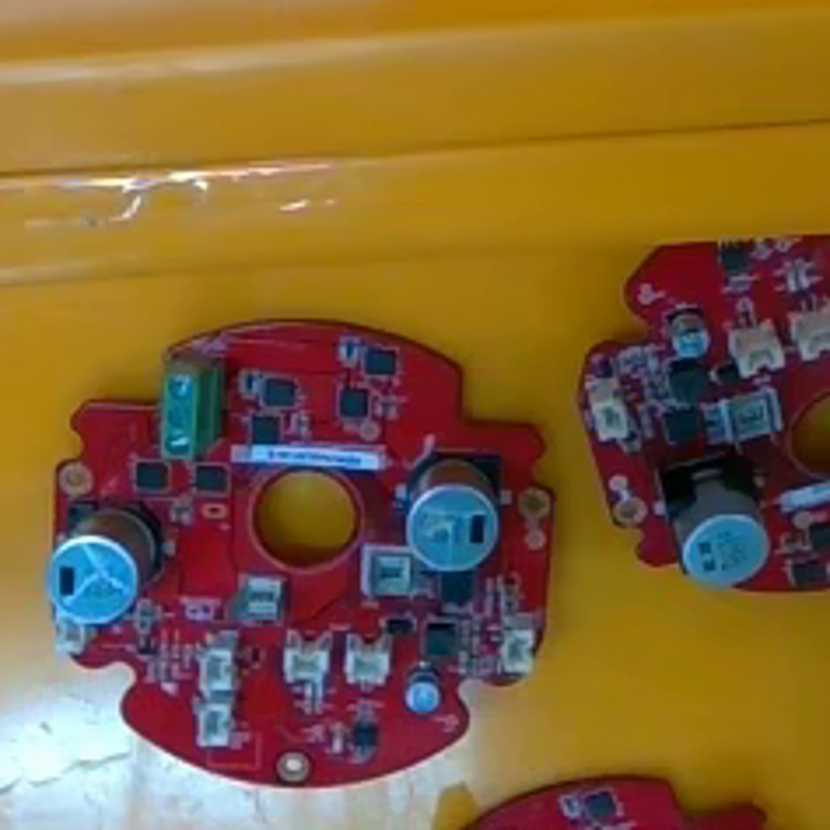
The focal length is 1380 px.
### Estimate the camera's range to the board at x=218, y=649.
about 25.6 centimeters

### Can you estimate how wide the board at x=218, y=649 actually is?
about 8.8 centimeters

